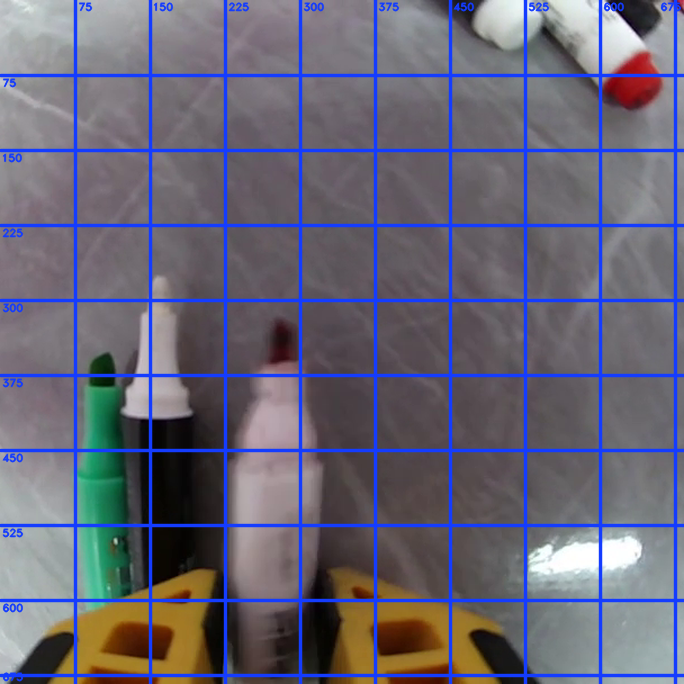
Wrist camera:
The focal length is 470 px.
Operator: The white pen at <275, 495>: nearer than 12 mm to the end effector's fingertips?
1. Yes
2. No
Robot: 2
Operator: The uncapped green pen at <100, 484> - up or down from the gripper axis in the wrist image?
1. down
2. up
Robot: 2
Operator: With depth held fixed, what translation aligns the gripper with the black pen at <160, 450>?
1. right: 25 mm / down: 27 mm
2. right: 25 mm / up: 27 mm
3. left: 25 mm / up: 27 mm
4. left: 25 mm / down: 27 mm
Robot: 3
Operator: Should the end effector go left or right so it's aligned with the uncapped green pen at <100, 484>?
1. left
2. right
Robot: 1
